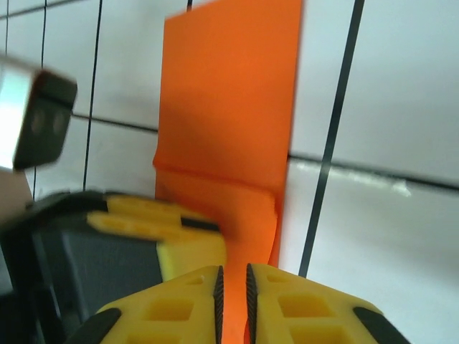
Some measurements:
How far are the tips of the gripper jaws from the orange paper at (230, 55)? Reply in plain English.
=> From the fingertips, the distance to the orange paper at (230, 55) comes to 0.118 m.
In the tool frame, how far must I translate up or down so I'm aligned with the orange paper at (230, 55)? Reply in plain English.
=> The up/down offset of the orange paper at (230, 55) from the tool axis, in the gripper's own frame, is 0.062 m up.
